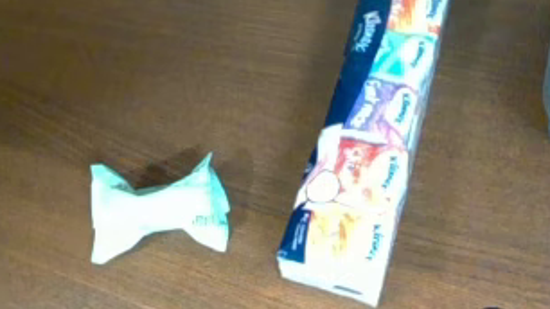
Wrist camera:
Q: The spot at (459, 191) — depth? No need to be exact.
A: About 49 cm.
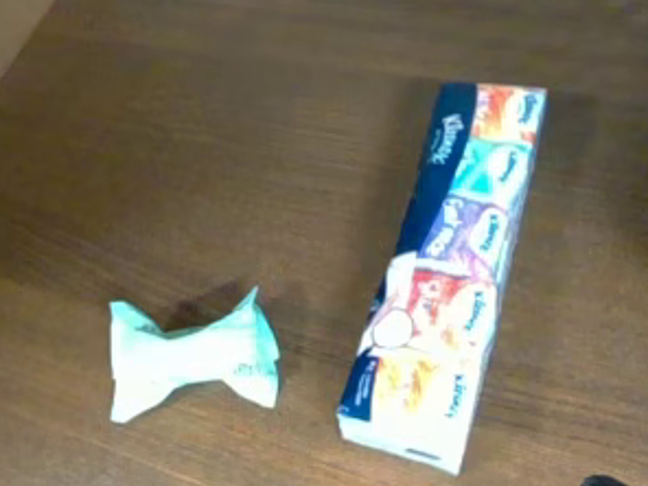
Q: The spot at (233, 44) — depth? No need to be exact.
A: About 67 cm.
